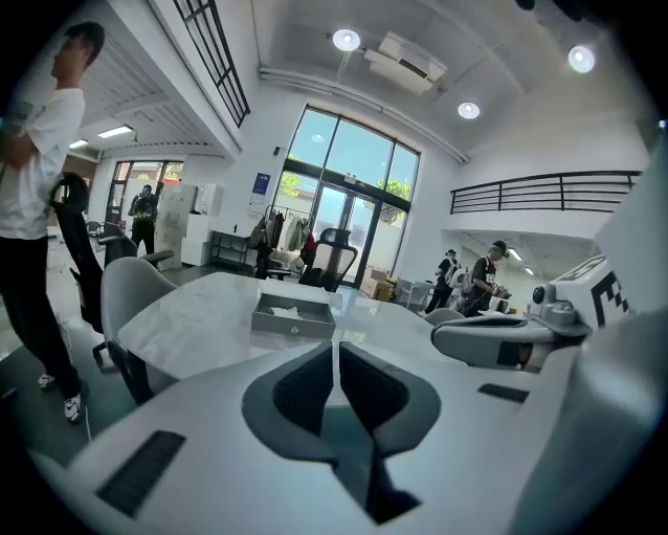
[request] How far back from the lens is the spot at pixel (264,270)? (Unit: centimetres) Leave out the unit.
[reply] 284.0
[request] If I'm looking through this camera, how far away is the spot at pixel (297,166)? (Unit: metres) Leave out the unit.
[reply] 3.303
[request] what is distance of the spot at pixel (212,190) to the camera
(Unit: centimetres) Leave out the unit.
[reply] 250.1
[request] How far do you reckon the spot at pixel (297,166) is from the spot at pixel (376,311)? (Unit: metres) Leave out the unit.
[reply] 3.767
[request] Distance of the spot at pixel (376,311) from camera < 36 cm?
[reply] no
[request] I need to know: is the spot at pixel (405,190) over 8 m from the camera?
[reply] no
